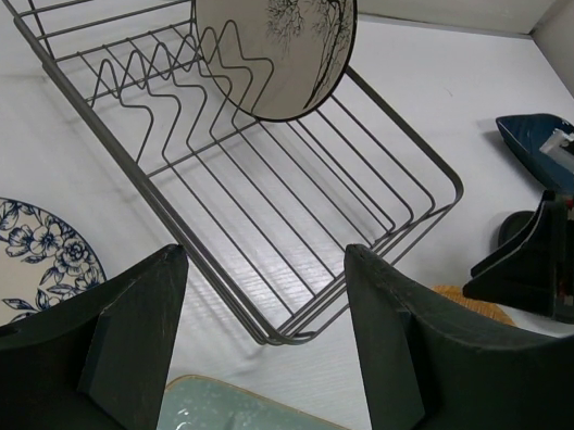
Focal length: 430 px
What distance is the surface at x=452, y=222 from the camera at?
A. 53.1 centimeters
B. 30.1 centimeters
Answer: A
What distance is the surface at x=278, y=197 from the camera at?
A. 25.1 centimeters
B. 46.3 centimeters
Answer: B
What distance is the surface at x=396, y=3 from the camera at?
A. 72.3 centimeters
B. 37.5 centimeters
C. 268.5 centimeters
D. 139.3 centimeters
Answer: A
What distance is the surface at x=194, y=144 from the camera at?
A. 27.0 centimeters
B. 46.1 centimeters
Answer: B
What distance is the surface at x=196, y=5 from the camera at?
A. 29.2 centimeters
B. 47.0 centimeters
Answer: B
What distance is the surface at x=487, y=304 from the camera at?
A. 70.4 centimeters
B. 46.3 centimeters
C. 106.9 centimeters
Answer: B
